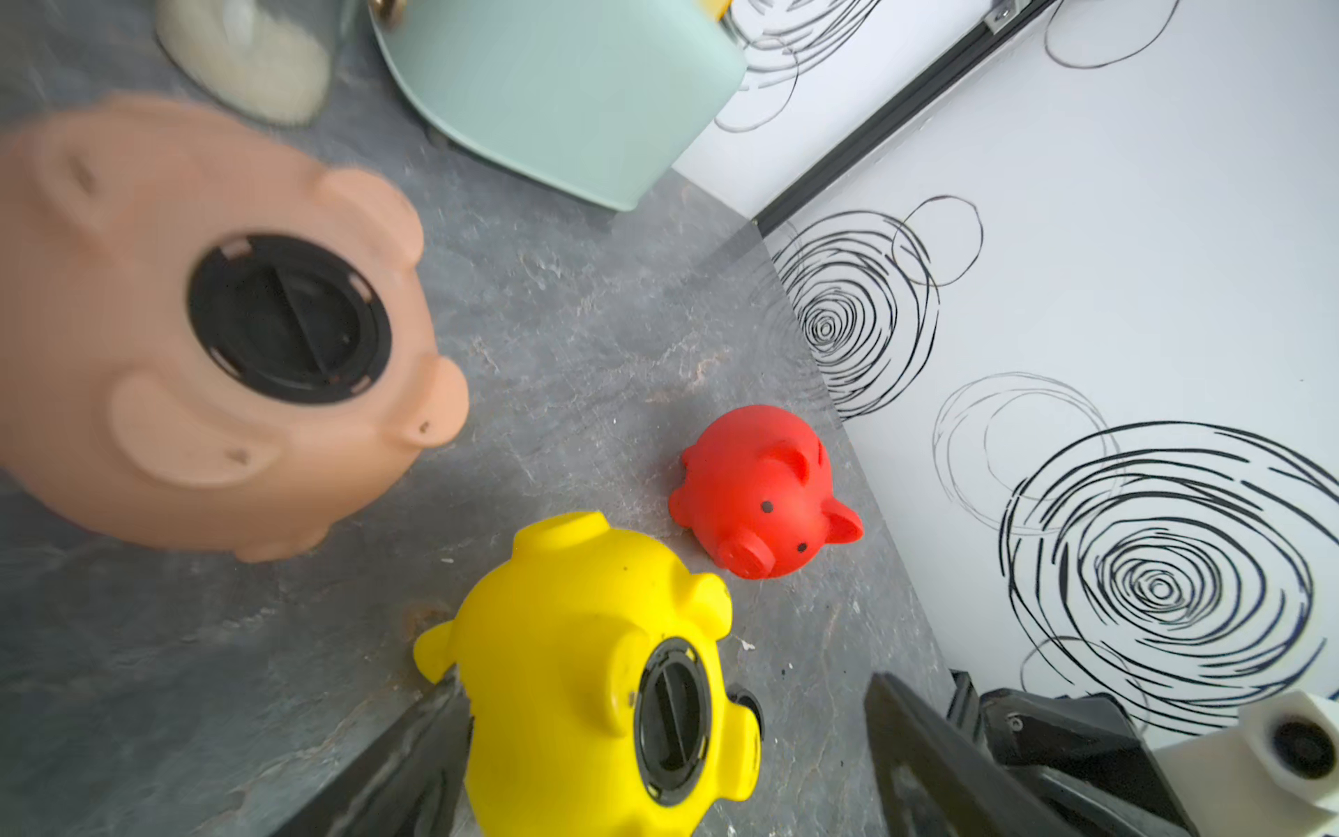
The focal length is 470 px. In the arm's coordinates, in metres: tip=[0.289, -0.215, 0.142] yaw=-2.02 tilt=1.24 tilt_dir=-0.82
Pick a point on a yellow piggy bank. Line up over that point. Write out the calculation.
Yellow piggy bank: pixel (616, 739)
Spot straight below the gripper: (389, 729)
Gap right in the image: about 0.028 m
Gap up in the image: about -0.007 m
Image right, in the arm's axes = (cos(yaw), sin(yaw)) = (cos(-2.02), sin(-2.02)) = (-0.434, -0.901)
Image up, in the arm's axes = (-sin(yaw), cos(yaw)) = (0.901, -0.434)
Move = gap right * image right + gap up * image up = 0.028 * (-0.434, -0.901) + (-0.007) * (0.901, -0.434) = (-0.018, -0.022) m
New position = tip + move = (0.289, -0.215) + (-0.018, -0.022) = (0.271, -0.237) m
Distance to move = sqrt((-0.018)^2 + (-0.022)^2) = 0.028 m
Lined up to begin with (within 0.02 m)? 0.028 >= 0.02, so no
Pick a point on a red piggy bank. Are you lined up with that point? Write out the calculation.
Red piggy bank: pixel (760, 510)
Spot straight below the gripper: (389, 729)
Gap right in the image: about 0.154 m
Gap up in the image: about 0.110 m
Image right, in the arm's axes = (cos(yaw), sin(yaw)) = (cos(-2.02), sin(-2.02)) = (-0.434, -0.901)
Image up, in the arm's axes = (-sin(yaw), cos(yaw)) = (0.901, -0.434)
Move = gap right * image right + gap up * image up = 0.154 * (-0.434, -0.901) + 0.110 * (0.901, -0.434) = (0.032, -0.186) m
New position = tip + move = (0.289, -0.215) + (0.032, -0.186) = (0.321, -0.401) m
Distance to move = sqrt(0.032^2 + (-0.186)^2) = 0.189 m
Lined up (within 0.02 m)? 0.189 >= 0.02, so no
